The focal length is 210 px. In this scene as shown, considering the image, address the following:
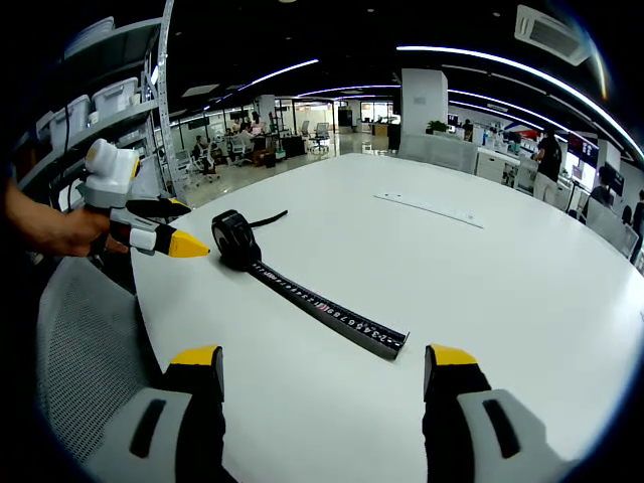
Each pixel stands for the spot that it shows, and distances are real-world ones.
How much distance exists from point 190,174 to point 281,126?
289.4 centimetres

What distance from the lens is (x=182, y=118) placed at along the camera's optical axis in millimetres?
4228

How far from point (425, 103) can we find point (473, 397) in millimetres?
5677

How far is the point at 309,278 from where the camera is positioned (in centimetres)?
30.0

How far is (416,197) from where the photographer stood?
1.759 feet

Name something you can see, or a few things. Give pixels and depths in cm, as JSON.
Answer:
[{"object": "case", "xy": [234, 237], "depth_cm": 29.4}]

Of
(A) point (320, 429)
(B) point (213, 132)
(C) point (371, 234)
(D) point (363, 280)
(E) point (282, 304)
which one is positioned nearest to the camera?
(A) point (320, 429)

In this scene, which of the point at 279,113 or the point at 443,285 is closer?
the point at 443,285

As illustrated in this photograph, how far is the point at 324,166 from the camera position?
2.853 ft

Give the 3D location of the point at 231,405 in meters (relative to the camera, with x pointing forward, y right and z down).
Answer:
(0.148, -0.090, 0.150)

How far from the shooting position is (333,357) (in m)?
0.196

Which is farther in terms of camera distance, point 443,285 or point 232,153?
point 232,153

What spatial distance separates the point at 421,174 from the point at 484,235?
0.467 meters

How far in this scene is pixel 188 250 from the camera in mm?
204

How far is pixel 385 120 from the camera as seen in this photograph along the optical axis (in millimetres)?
5097

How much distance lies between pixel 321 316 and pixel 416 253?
0.644 ft

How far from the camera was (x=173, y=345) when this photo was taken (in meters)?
0.198

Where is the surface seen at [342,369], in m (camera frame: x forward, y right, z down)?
(0.184, 0.016, 0.119)
